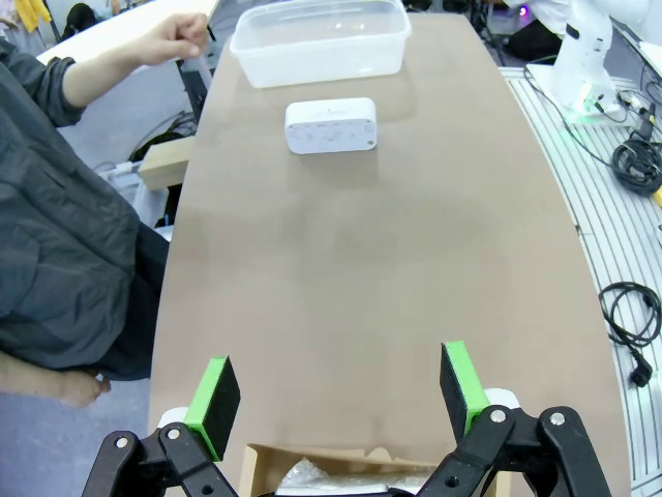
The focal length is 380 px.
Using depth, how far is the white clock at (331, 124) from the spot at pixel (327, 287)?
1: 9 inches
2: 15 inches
1
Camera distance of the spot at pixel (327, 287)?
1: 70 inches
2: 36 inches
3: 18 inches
3
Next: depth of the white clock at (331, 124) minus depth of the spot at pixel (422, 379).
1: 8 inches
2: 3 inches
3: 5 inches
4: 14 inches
3
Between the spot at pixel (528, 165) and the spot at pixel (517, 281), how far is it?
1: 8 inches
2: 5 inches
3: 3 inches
1
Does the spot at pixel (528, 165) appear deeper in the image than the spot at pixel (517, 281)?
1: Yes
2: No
1
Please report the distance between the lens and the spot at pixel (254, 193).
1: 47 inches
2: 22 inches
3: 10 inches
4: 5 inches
2
